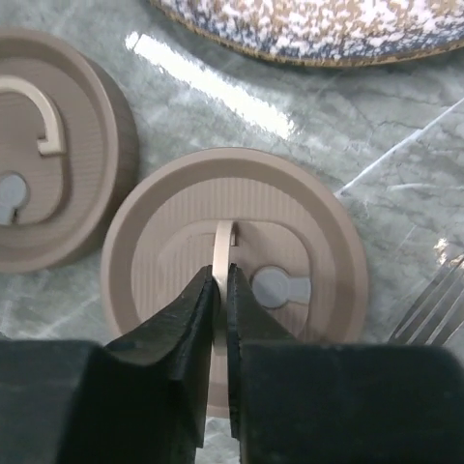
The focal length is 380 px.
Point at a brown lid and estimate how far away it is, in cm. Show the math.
Position in the image: (28, 144)
Edges: (28, 30), (28, 271)
Apparent size = 271 - 30 = 241 px
True size: about 11.2 cm
Distance from the camera = focal length * true size / apparent size = 380 * 11.2 / 241 = 17.7 cm
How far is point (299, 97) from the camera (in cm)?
17.1
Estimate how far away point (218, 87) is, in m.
0.18
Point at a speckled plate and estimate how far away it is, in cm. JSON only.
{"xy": [307, 33], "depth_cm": 15.5}
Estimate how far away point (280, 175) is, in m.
0.16
